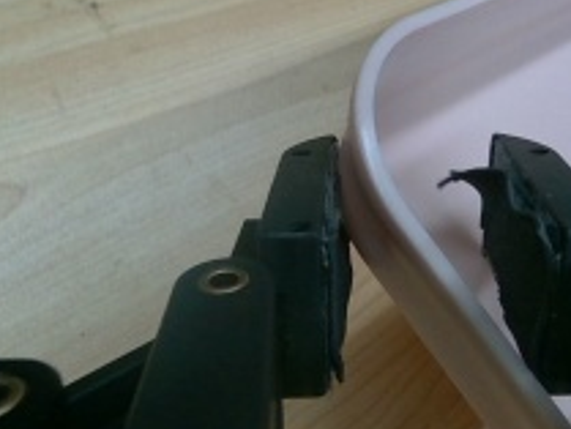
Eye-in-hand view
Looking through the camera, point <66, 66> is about 20.5 cm away.
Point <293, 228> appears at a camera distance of 8.3 cm.
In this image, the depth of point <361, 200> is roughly 9.9 cm.
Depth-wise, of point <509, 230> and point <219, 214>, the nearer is point <509, 230>.
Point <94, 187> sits 19.2 cm from the camera.
